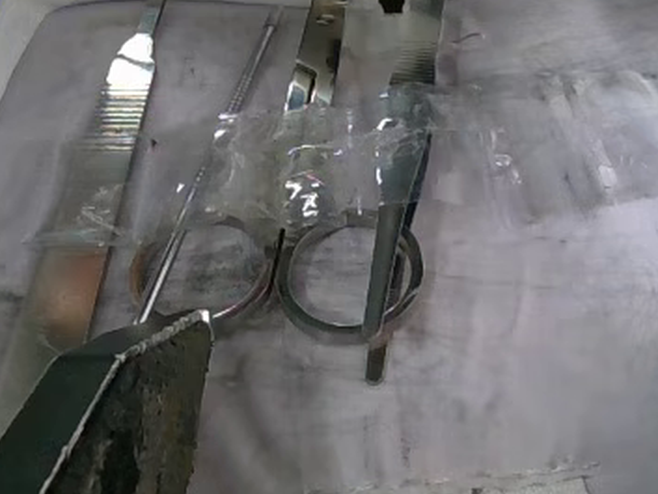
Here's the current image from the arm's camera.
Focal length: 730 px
Question: Give me the depth of the instruments @ (301,243).
Options: 2.3 inches | 4.5 inches
Answer: 4.5 inches

Question: Check the photo: how much farther is the spot at (246,103) than the spot at (504,440)?
Options: 1.0 inches | 2.2 inches
Answer: 2.2 inches

Question: What's the depth to the spot at (278,205)?
Options: 4.7 inches | 2.7 inches
Answer: 4.7 inches

Question: At what distance from the camera does the spot at (51,286) appear?
Options: 1.3 inches | 4.4 inches | 2.4 inches
Answer: 4.4 inches

Question: Is the spot at (92,461) less than 2 inches out from the lens?
Options: No | Yes
Answer: No

